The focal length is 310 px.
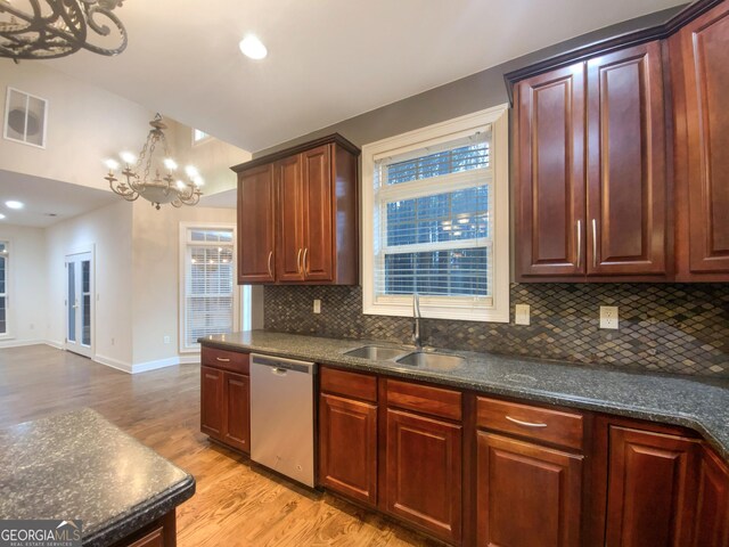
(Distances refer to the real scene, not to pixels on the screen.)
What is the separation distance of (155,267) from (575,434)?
597 centimetres

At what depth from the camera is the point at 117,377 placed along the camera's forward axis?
475 cm

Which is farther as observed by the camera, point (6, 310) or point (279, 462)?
point (6, 310)

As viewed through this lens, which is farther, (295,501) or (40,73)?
(40,73)

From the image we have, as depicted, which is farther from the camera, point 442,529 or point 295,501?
point 295,501

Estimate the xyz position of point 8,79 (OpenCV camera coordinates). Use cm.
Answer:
(-452, -247, 391)

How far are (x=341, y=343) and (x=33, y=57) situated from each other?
2.18 metres

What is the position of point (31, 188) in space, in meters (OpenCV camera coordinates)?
(-4.80, -1.22, 4.43)

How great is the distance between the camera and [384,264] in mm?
2568

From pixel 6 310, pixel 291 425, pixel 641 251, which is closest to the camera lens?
pixel 641 251

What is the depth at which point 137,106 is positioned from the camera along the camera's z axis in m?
5.07

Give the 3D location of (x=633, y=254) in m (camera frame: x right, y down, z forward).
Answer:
(1.26, -0.09, 1.44)

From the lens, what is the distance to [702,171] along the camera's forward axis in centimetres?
129

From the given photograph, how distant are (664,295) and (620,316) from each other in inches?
8.4

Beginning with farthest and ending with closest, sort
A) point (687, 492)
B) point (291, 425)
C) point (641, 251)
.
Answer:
point (291, 425), point (641, 251), point (687, 492)

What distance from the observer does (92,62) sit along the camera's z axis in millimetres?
2012

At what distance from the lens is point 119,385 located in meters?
4.39

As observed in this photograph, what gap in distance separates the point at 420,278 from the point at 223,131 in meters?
2.34

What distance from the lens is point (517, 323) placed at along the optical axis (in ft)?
6.37

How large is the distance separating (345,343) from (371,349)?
234 mm

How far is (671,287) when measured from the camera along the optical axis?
158 cm

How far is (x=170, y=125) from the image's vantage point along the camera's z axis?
5742 millimetres

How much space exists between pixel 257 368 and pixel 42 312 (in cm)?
862
